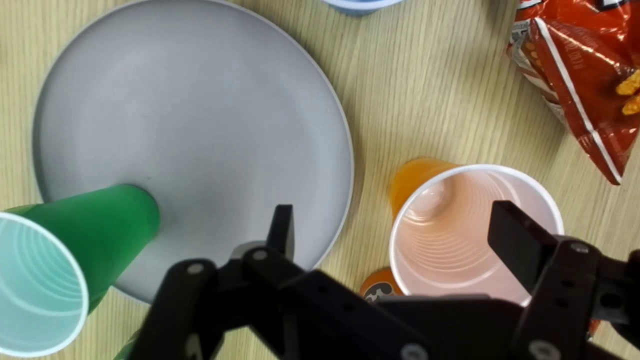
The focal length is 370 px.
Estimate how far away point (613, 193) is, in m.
0.311
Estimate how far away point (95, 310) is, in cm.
35.5
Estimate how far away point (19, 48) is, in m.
0.298
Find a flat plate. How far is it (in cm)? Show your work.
Location: (199, 110)
Edges: (36, 174), (343, 110)
Size in pixels = sqrt((343 - 36)**2 + (174 - 110)**2) = 314 px
Real size ~ 26.5 cm
Depth = focal length * real size / size in pixels = 370 * 26.5 / 314 = 31.2 cm
